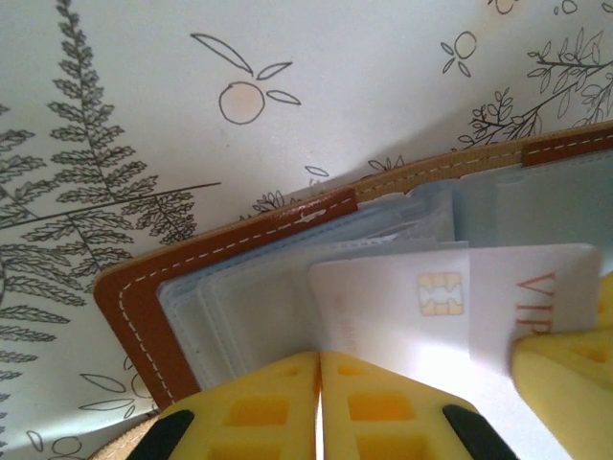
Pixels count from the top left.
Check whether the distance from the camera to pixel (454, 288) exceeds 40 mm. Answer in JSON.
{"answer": true}
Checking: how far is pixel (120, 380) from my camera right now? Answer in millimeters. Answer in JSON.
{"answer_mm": 84}
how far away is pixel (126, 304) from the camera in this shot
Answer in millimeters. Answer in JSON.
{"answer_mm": 76}
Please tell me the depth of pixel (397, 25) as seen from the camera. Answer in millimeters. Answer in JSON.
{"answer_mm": 76}
